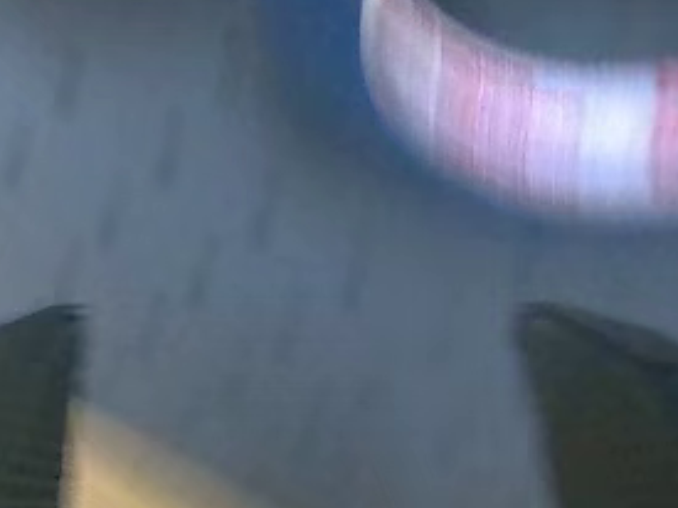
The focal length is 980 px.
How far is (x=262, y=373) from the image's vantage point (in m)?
0.239

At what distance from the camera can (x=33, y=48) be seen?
0.608 feet

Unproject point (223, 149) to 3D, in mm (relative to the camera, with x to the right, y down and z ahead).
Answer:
(-24, -21, 197)

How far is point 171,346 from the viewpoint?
0.235 meters

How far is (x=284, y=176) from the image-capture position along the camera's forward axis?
20.0 cm

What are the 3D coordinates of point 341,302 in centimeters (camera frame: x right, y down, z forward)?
(0.0, 1.1, 22.2)

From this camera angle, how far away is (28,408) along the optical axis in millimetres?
77

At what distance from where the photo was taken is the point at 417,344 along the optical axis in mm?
229

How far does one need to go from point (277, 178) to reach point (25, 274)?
6.9 centimetres

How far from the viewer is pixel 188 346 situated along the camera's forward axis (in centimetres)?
23.5

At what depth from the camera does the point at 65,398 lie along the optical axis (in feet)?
0.283

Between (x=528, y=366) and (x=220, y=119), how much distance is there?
10.7cm

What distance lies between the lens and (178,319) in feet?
0.749

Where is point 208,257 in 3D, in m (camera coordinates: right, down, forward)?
(-0.029, 0.001, 0.216)
